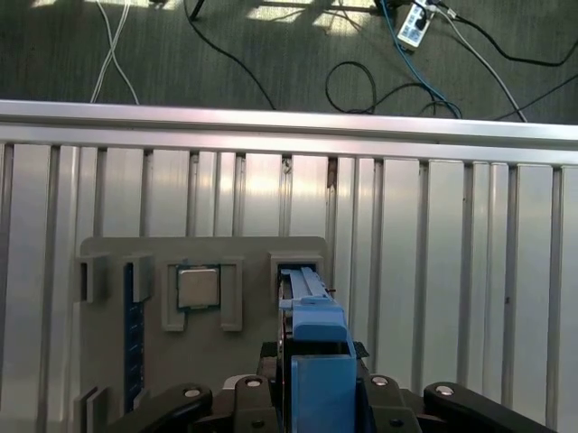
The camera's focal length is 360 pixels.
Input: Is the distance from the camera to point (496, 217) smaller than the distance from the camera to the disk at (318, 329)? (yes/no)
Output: No
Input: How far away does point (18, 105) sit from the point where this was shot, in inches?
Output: 12.0in or so.
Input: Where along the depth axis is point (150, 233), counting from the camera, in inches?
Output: Point (150, 233) sits about 12.1in away.
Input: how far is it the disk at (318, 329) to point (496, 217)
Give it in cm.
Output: approx 25.8cm
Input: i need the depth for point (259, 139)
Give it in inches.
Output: It's about 12.2in away.
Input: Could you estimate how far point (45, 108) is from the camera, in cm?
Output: I'd say 30.5cm.
